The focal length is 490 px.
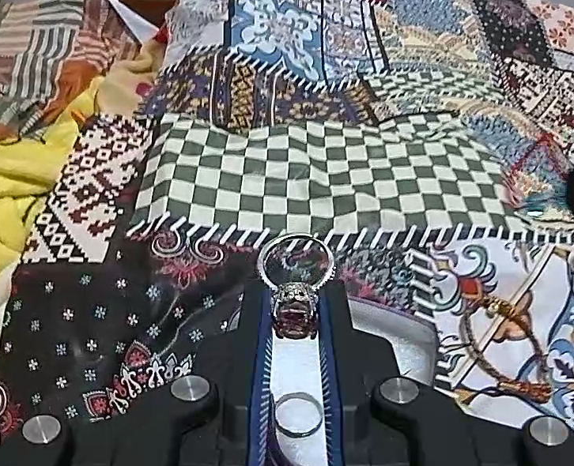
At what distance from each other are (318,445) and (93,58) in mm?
829

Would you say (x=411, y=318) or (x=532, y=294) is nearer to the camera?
(x=411, y=318)

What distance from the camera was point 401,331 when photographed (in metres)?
0.23

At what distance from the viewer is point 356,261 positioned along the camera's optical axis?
0.952ft

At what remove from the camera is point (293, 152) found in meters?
0.34

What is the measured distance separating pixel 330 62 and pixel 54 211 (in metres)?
0.40

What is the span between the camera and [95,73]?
2.577ft

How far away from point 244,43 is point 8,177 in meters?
0.30

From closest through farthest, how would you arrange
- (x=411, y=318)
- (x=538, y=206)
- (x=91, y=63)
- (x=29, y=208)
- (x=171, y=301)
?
(x=411, y=318) < (x=171, y=301) < (x=538, y=206) < (x=29, y=208) < (x=91, y=63)

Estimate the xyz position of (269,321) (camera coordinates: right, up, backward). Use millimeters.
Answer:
(-4, -20, -109)

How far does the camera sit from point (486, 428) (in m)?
0.07

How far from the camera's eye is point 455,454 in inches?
2.63

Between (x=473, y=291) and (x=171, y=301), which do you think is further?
(x=473, y=291)

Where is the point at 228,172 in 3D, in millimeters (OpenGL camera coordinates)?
(-39, 39, -315)

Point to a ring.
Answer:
(296, 290)

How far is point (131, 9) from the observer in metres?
0.87

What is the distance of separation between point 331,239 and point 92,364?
158 millimetres

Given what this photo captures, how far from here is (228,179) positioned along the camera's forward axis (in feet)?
1.03
